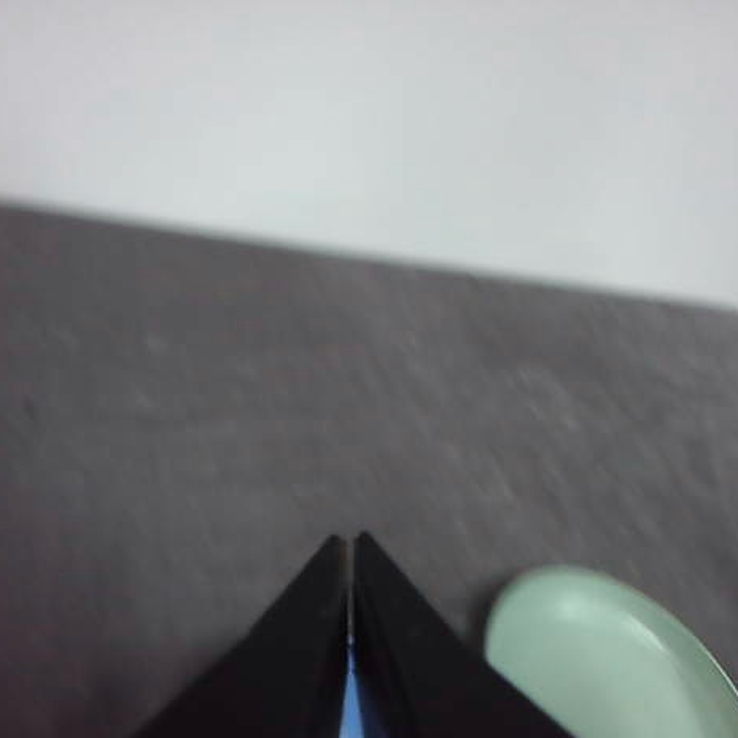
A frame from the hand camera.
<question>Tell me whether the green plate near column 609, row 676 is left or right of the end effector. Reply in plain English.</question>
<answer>To reach the green plate near column 609, row 676, the hand has to go right.</answer>
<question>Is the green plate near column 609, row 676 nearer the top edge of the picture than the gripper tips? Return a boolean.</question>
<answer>False.</answer>
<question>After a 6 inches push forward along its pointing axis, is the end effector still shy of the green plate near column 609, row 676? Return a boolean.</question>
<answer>True</answer>
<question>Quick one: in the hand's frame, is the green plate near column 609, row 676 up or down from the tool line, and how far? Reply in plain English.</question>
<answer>From the hand camera's perspective, the green plate near column 609, row 676 is offset from the gripper centerline by 11.5 inches down.</answer>
